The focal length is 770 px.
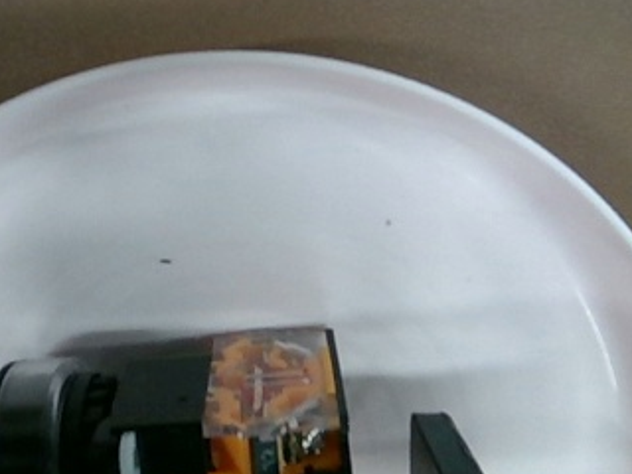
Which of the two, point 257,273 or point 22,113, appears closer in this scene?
point 22,113

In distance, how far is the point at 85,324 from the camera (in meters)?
0.16

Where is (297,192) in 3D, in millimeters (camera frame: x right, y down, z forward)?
(-4, -9, 147)

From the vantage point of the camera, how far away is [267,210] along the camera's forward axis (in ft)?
0.49

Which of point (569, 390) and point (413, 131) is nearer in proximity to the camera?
point (413, 131)

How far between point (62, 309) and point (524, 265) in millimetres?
92

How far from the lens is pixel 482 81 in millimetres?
149

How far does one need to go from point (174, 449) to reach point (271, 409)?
0.02 meters

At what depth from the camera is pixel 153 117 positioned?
5.39 inches

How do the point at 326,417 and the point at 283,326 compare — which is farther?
the point at 283,326

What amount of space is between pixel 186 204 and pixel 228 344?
0.03 meters

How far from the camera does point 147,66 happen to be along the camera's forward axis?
0.12 meters

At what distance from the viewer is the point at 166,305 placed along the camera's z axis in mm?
156

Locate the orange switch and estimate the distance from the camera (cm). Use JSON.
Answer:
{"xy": [172, 455], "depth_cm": 13.3}

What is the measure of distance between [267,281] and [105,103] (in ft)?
0.16

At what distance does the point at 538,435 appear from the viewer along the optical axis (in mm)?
172

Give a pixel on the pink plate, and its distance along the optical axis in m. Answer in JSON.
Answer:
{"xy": [192, 168], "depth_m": 0.144}

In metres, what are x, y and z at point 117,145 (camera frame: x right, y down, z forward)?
(-0.037, -0.017, 0.140)

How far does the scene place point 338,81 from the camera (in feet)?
0.43
